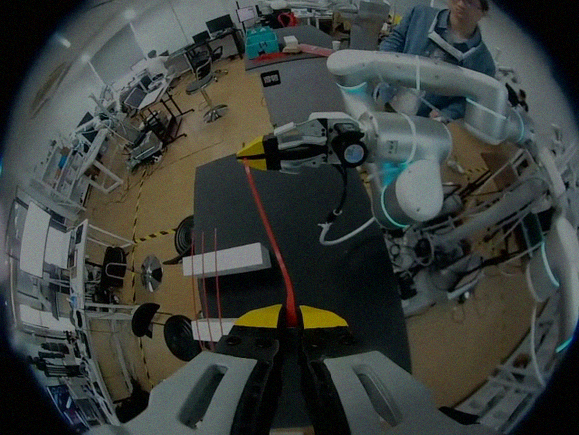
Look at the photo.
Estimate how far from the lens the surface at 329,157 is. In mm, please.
304
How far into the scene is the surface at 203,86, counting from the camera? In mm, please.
1535
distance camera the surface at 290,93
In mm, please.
1450
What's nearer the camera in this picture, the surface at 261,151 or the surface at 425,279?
surface at 261,151
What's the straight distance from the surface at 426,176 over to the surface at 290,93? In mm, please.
1638
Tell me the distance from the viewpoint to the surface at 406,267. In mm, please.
1151
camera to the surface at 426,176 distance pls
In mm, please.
263
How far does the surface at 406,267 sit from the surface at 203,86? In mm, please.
2572
